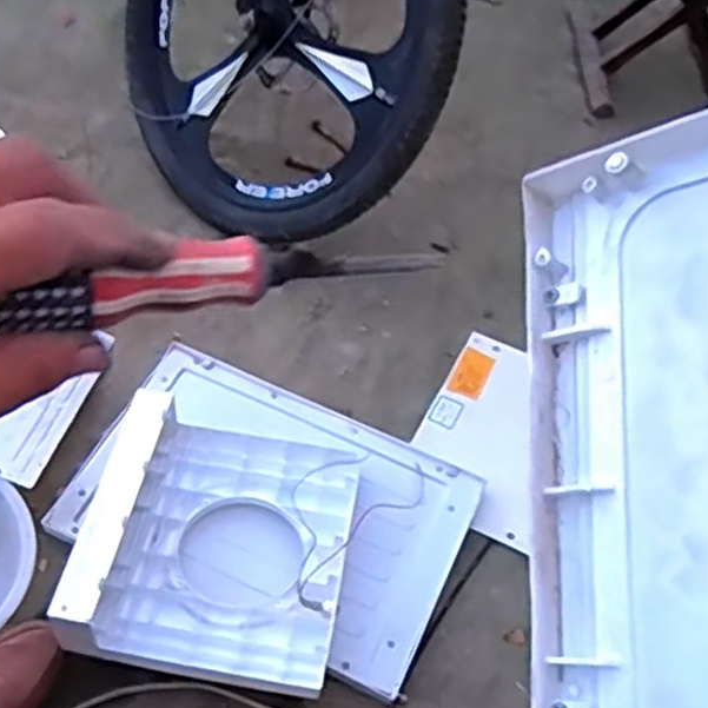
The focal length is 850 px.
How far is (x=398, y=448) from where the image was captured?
1059 millimetres

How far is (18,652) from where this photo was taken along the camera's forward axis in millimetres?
809

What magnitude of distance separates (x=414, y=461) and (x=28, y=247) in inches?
32.26

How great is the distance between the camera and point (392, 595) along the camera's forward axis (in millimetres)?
926

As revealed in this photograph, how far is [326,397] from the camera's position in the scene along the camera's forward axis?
1091mm

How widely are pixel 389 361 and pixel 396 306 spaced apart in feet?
0.305

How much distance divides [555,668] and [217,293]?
216 mm

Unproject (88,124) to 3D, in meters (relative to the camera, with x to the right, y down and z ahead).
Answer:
(-0.428, -0.365, 1.396)

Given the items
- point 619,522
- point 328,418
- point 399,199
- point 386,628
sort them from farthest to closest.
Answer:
point 399,199, point 328,418, point 386,628, point 619,522

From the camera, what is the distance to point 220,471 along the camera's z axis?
0.984 m

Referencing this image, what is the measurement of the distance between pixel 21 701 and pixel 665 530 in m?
0.677

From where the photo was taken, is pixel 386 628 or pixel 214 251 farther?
pixel 386 628

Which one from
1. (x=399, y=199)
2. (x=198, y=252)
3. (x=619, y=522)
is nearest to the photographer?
(x=198, y=252)

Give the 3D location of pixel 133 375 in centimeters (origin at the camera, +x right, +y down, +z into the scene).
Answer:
(-28.9, 2.8, 109.9)

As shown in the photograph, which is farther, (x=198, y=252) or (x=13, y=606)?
(x=13, y=606)

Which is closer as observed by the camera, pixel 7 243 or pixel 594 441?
pixel 7 243

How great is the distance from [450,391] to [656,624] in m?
0.789

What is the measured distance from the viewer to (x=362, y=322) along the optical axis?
3.884 feet

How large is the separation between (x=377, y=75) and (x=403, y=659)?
69.9cm

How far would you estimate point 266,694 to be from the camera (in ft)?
2.704

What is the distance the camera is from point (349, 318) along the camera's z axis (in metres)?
1.178

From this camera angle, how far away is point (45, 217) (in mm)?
254

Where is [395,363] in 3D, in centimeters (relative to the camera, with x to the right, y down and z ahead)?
(5.3, 1.5, 116.4)
